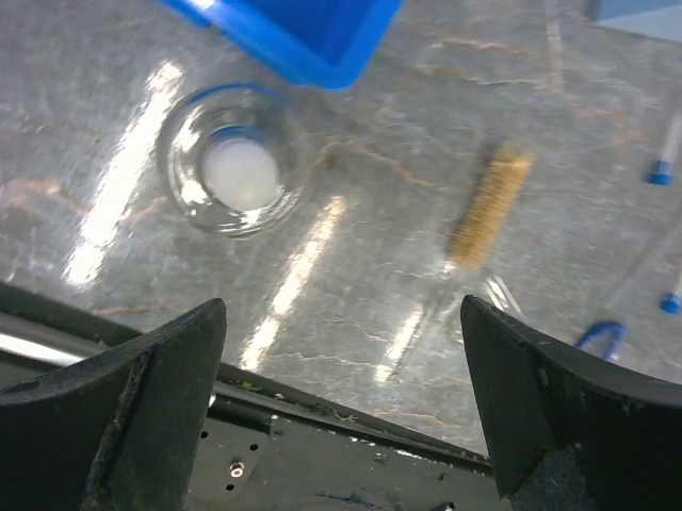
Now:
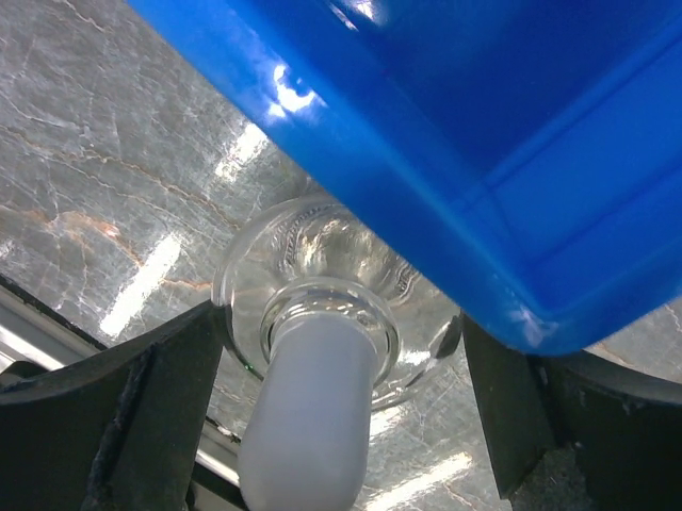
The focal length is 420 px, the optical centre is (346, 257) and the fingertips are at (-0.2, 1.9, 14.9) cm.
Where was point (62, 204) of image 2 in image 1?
[6, 176]
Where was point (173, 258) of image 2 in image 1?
[117, 199]
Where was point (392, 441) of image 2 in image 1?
[314, 304]
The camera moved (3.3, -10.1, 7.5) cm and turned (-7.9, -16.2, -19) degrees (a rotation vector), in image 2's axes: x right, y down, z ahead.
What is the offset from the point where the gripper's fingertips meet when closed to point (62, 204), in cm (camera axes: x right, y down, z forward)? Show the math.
In image 1: (6, 176)
Lens distortion: small
Corrected for the turn = (6, 176) rotated by (7.9, 16.2, 19) degrees = (203, 54)
Shift in y = 54 - 204 = -150 px
Pixels from centre = 54 - 257 = -203 px
Depth = (focal length * move down - pixels from centre * move ahead) / shift = (420 * (-10.1) - (-203) * 7.5) / (-150) = (-4242 - (-1522.5)) / (-150) = -2719.5 / (-150) = 18.1 cm
Right of the camera: about -12.5 cm
Down from the camera: about -2.3 cm
From the fingertips = (right, down, depth) - fingertips = (-12.5, -2.3, 18.1) - (-0.2, 1.9, 14.9) = (-12.3, -4.2, 3.2) cm
Is that point where the fingertips would close? no
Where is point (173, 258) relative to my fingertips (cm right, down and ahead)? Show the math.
In image 1: (117, 199)
Lens distortion: small
Corrected for the turn = (117, 199) rotated by (7.9, 16.2, 19) degrees = (284, 98)
Shift in y = 98 - 258 = -160 px
Pixels from centre = 98 - 257 = -159 px
Depth = (focal length * move down - pixels from centre * move ahead) / shift = (420 * (-10.1) - (-159) * 7.5) / (-160) = (-4242 - (-1192.5)) / (-160) = -3049.5 / (-160) = 19.1 cm
Right of the camera = (x - centre x) * depth / focal length = (173 - 346) * 19.1 / 420 = -7.9 cm
Down from the camera = (y - centre y) * depth / focal length = (258 - 257) * 19.1 / 420 = 0.0 cm
From the fingertips = (right, down, depth) - fingertips = (-7.9, 0.0, 19.1) - (-0.2, 1.9, 14.9) = (-7.7, -1.9, 4.2) cm
Is that point where the fingertips would close? no
